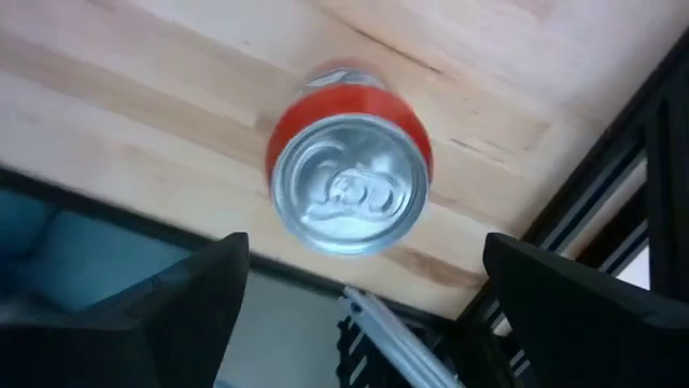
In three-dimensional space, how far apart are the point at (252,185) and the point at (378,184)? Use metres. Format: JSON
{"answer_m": 0.158}
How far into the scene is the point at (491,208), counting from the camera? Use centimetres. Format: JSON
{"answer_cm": 25.8}
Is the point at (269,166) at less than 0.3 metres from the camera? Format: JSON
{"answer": true}
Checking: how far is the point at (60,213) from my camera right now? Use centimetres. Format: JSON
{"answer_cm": 26.4}
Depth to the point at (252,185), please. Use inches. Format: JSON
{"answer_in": 10.0}
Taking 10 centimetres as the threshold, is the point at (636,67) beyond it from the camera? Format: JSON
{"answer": true}
